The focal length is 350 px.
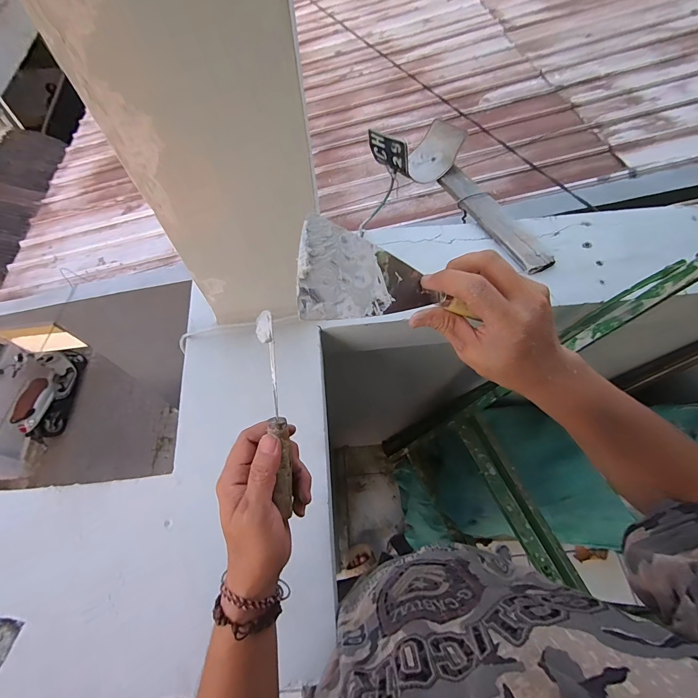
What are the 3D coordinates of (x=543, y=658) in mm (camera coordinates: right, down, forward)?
(114, 180, 202)

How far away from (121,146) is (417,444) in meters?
1.025

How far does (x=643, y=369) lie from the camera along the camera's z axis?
1.049 meters

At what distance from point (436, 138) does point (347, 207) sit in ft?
5.299

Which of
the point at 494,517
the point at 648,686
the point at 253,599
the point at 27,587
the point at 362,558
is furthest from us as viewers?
the point at 362,558

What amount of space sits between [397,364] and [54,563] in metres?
0.795

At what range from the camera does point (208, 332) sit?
22.69 inches

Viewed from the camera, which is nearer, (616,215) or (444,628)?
(444,628)

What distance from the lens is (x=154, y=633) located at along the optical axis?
1.306 ft

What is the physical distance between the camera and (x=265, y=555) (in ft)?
0.840

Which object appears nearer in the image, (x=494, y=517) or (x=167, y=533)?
(x=167, y=533)

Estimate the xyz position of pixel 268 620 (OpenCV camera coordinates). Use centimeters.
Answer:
(-6.3, 21.2, 27.0)

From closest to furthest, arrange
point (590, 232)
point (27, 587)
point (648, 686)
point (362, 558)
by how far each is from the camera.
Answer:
point (648, 686) → point (27, 587) → point (590, 232) → point (362, 558)

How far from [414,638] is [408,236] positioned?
1.989 feet

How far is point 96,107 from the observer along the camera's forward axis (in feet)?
1.033

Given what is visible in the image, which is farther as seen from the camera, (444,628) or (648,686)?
(444,628)

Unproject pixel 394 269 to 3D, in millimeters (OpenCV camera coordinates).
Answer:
(33, -58, 252)

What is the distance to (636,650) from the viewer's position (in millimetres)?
199

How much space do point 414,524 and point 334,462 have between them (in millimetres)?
361

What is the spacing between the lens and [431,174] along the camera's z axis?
74.4cm

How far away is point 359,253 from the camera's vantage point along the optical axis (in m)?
0.240

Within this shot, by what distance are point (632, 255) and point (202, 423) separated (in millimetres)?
826

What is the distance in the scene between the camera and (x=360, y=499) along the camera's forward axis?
128.2 cm
